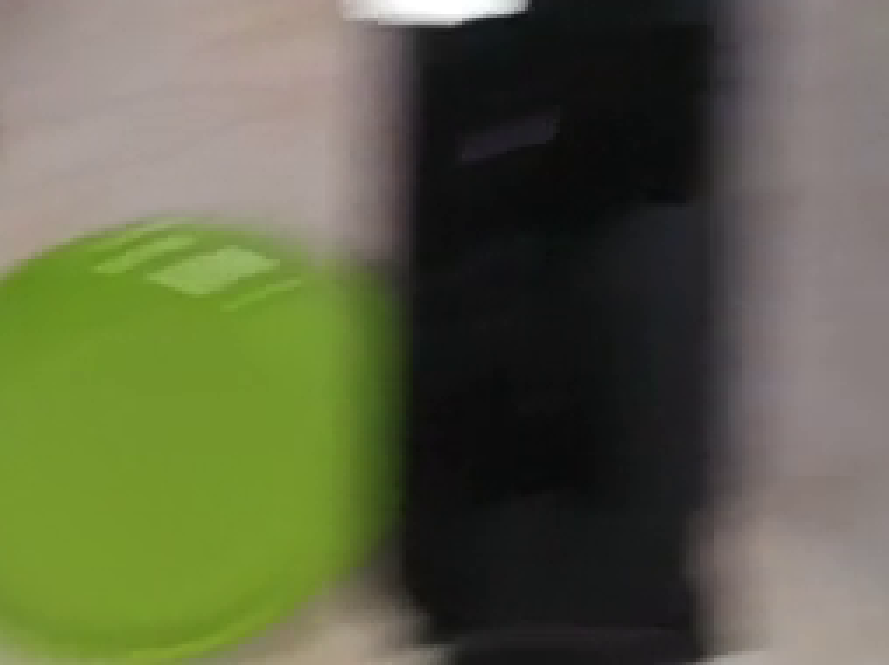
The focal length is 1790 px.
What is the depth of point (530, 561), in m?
0.348
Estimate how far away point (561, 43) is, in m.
0.322
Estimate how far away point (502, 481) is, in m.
0.346
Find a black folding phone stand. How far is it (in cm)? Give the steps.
Position in the image: (561, 131)
Endpoints: (404, 418), (719, 418)
Size in the image = 719 − 404 = 315 px
Physical size ≈ 6.1 cm
Depth = focal length × physical size / size in the image = 1790 × 6.1 / 315 = 34.7 cm
